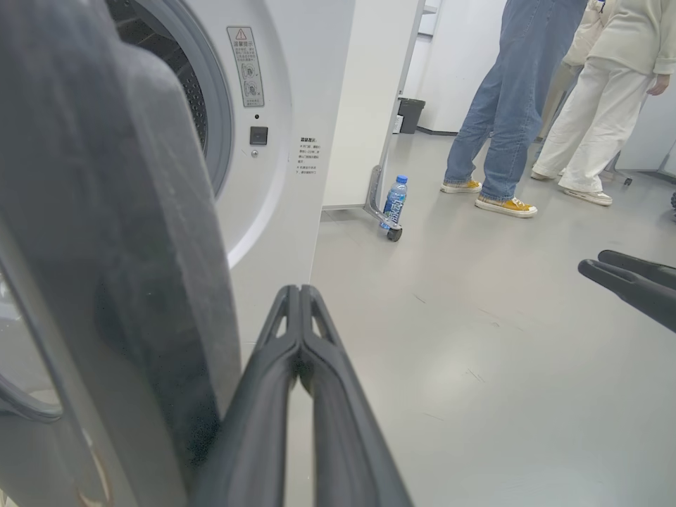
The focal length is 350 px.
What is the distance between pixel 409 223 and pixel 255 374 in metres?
1.41

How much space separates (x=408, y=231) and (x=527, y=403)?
0.74m

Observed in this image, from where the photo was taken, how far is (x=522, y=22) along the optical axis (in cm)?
142.1

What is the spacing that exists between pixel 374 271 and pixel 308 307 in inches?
38.78

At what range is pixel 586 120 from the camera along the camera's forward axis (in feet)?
7.07

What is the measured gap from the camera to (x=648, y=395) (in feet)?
2.69

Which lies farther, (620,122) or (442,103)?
(442,103)

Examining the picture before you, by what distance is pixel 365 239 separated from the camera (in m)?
1.25

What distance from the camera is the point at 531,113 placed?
60.97 inches

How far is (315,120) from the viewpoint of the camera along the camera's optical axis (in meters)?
0.39

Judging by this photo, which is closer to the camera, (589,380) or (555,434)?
(555,434)

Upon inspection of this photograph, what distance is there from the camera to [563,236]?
5.200 feet

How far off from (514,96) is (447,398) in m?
1.37

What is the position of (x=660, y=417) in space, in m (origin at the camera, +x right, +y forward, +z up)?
(0.662, 0.764, -0.338)

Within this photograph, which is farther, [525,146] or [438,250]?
[525,146]

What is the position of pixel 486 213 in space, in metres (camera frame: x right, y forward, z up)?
(0.678, 1.676, 0.184)

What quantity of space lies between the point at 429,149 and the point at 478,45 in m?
1.11

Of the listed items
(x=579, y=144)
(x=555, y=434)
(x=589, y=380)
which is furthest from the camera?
(x=579, y=144)

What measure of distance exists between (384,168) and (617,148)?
1.60 meters

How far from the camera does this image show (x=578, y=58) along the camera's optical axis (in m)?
2.18

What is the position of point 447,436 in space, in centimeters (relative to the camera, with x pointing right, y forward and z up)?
(18.8, 63.2, -31.8)

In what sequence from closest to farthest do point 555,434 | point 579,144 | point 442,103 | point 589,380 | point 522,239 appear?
point 555,434, point 589,380, point 522,239, point 579,144, point 442,103

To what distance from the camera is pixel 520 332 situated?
3.081ft
